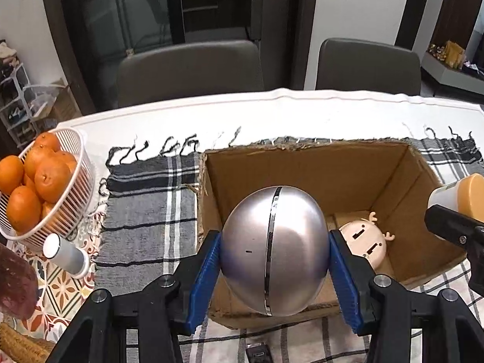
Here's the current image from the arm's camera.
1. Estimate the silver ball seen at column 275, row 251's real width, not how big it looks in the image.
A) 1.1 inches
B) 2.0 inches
B) 2.0 inches
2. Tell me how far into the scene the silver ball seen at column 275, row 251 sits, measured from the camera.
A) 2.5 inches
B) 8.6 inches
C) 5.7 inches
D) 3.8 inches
D) 3.8 inches
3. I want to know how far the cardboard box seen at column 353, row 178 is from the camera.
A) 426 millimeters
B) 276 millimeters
B) 276 millimeters
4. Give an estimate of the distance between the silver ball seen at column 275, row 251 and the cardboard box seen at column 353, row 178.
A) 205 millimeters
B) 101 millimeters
A) 205 millimeters
